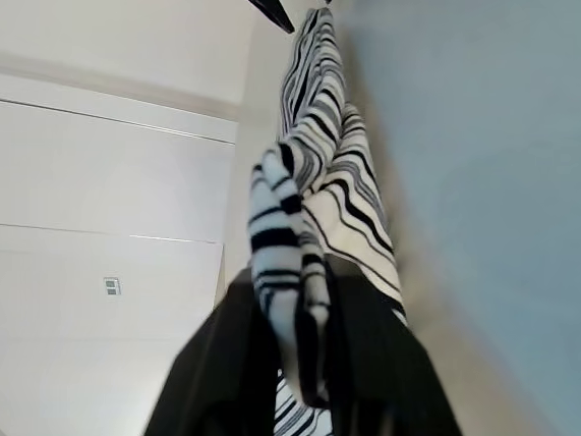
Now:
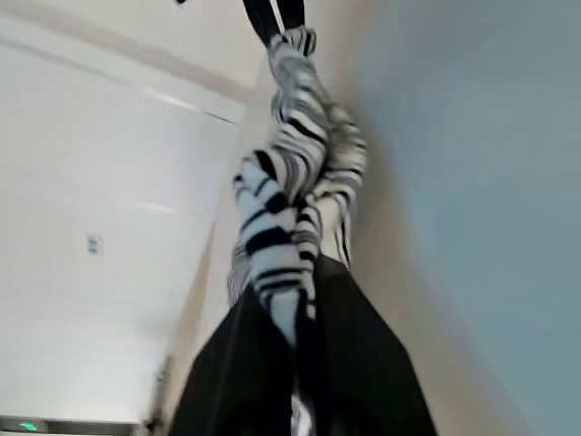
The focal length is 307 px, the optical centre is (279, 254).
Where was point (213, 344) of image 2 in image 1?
on the gripper
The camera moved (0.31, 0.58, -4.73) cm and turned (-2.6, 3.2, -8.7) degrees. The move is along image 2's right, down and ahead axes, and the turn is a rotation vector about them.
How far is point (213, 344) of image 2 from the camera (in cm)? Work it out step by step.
Same point in image 1: it moves with the camera, so can't triangulate
Depth by eye ≈ 6.2 cm
